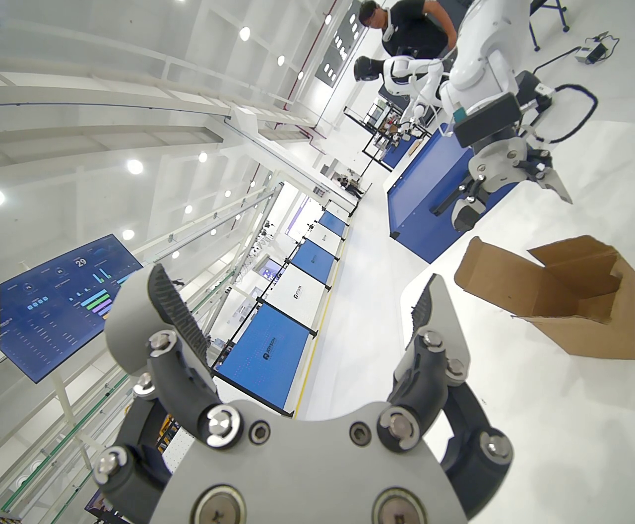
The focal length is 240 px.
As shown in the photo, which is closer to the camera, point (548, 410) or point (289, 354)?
point (548, 410)

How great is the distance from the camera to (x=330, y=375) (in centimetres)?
267.6

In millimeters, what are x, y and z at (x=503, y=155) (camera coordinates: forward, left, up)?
(313, -269, 157)

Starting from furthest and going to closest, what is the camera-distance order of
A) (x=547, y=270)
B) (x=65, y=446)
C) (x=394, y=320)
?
(x=65, y=446) → (x=394, y=320) → (x=547, y=270)

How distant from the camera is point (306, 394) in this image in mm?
2943

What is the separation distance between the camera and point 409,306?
0.672 metres

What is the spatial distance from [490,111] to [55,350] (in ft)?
10.991

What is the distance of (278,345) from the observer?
3482mm

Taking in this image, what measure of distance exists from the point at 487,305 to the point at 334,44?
31.216ft

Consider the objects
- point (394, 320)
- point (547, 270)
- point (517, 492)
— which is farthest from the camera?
point (394, 320)

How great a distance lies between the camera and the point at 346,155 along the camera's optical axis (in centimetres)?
779.3

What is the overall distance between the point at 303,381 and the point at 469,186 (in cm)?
341.6

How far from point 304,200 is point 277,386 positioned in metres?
5.209

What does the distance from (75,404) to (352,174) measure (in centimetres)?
962.7

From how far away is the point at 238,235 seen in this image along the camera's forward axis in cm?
749.7

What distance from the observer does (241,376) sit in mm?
2899

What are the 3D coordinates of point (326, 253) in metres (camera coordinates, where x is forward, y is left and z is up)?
(5.846, -0.420, 0.355)

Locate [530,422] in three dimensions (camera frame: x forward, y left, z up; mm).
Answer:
(268, -273, -190)

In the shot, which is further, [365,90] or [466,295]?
[365,90]

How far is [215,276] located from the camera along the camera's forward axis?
22.544 feet

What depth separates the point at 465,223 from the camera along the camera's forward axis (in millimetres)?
353

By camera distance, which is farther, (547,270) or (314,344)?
(314,344)

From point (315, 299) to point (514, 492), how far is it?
4.390 metres
